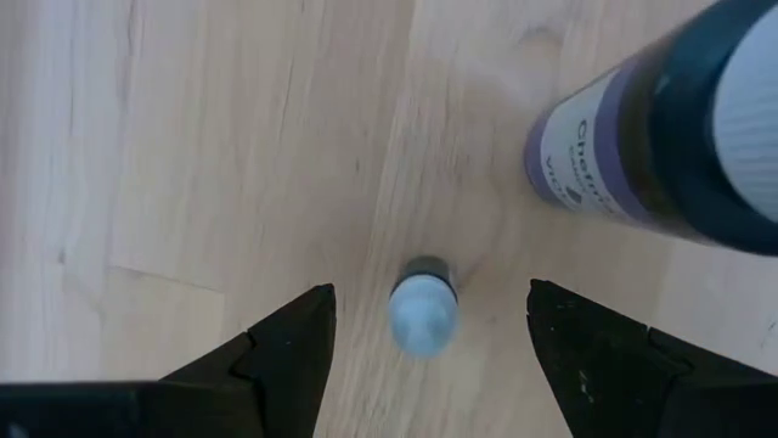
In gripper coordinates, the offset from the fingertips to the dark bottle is 2 centimetres right, 5 centimetres up and 5 centimetres back.
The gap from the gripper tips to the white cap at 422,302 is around 2 centimetres.
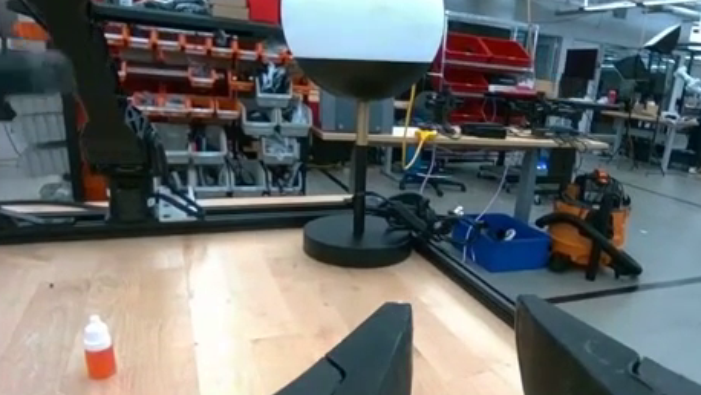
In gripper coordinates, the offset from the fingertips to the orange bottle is 26 centimetres left, 17 centimetres down and 23 centimetres forward.
